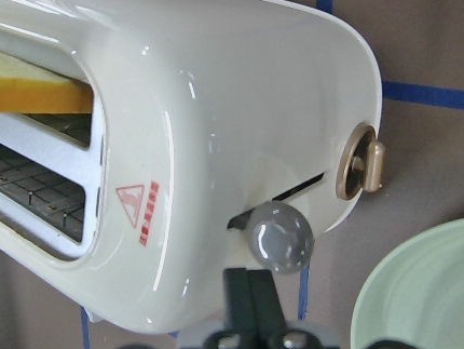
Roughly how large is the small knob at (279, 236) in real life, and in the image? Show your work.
Real size ≈ 2.3 cm
Edges: (263, 203), (296, 270)
Size in pixels = sqrt((296 - 263)^2 + (270 - 203)^2) = 75 px
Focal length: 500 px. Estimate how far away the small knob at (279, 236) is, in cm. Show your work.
Depth = focal length * real size / size in pixels = 500 * 2.3 / 75 = 15.3 cm
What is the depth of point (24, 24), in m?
0.200
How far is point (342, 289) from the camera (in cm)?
32.7
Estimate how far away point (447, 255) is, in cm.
27.1
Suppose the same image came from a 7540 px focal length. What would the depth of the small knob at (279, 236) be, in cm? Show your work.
Depth = focal length * real size / size in pixels = 7540 * 2.3 / 75 = 231.2 cm
